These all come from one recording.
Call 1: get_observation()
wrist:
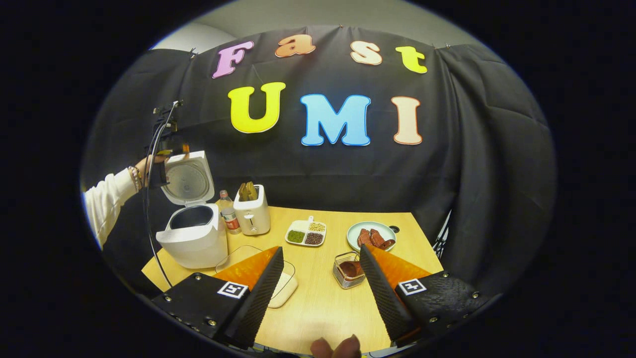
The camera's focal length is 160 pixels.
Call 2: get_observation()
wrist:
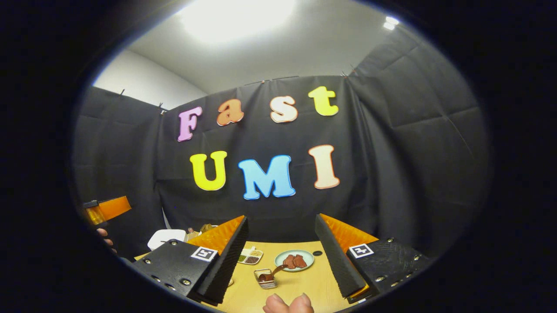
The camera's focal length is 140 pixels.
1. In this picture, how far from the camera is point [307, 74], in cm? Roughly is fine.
216 cm
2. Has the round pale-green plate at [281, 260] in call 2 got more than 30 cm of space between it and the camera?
Yes
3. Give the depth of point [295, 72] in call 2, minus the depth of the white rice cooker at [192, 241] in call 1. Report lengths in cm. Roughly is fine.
182 cm
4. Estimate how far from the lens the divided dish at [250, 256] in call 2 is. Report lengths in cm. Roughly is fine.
59 cm
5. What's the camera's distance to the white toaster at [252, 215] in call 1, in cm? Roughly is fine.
57 cm
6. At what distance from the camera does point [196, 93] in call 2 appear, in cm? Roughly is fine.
220 cm
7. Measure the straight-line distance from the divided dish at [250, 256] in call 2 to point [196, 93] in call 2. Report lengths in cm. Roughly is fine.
310 cm
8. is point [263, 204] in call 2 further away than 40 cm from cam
Yes
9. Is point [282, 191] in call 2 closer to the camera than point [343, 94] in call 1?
No
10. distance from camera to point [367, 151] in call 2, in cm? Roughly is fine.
80 cm
